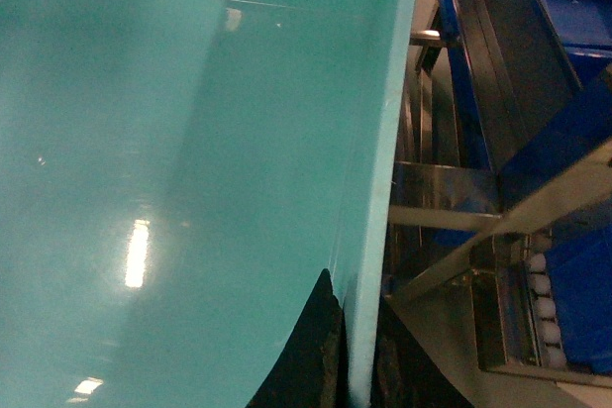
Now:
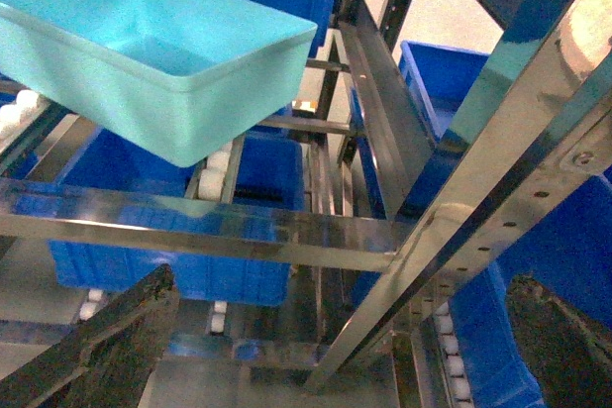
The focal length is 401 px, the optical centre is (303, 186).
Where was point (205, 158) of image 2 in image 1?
hidden
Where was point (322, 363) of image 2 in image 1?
[397, 294]
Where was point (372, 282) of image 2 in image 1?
[466, 234]
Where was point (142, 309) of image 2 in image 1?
on the gripper
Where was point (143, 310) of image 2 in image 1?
on the gripper
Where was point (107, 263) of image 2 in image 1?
hidden
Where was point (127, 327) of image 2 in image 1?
on the gripper
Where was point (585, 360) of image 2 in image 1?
on the gripper
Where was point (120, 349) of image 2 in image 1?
on the gripper
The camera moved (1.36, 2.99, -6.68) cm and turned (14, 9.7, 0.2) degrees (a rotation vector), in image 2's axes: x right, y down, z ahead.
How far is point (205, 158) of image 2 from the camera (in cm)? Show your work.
In image 1: hidden, so can't triangulate
Estimated depth ~ 45.1 cm
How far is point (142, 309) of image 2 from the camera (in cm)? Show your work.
In image 1: it moves with the camera, so can't triangulate
Estimated depth ~ 8.0 cm
